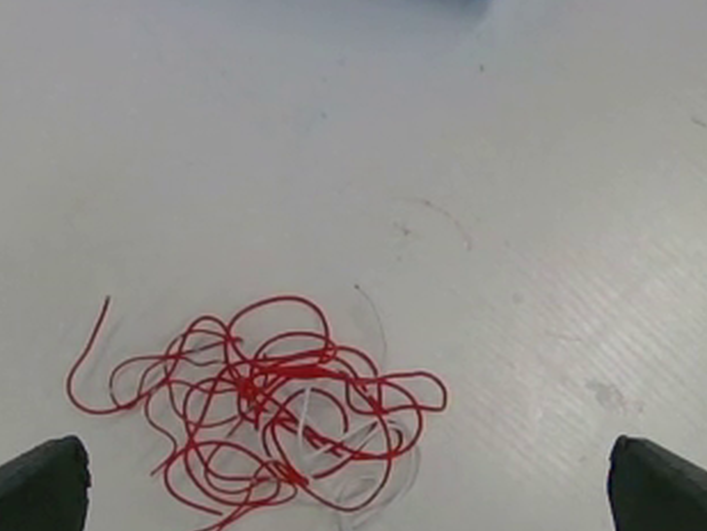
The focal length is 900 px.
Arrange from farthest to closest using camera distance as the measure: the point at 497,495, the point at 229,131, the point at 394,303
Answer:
the point at 229,131, the point at 394,303, the point at 497,495

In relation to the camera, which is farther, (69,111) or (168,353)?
(69,111)

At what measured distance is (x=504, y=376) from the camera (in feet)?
1.302

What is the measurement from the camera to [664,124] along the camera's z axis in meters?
0.415

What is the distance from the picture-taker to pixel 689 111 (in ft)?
1.362

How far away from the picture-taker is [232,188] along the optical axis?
1.417ft

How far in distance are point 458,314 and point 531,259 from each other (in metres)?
0.041

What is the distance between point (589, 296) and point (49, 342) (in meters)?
0.252

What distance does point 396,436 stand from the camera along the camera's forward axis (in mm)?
396

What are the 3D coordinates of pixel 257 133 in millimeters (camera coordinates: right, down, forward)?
(-46, -62, 437)

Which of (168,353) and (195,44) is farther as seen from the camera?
(195,44)

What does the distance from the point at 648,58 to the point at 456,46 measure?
3.49 inches

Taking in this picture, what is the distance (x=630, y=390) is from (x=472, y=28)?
18.4 cm

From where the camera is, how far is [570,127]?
420mm

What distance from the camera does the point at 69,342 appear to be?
42.3 centimetres

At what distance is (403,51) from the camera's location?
0.438 meters

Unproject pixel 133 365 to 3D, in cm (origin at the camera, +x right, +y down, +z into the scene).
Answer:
(-10.2, 4.7, 41.7)

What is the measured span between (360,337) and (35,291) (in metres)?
0.159

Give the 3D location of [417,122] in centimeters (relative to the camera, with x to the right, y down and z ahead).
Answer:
(3.0, -6.6, 42.9)

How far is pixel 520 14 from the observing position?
1.429 feet

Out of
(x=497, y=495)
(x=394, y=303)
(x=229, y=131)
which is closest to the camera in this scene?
(x=497, y=495)

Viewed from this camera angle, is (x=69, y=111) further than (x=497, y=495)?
Yes

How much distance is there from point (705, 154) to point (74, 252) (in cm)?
29.7
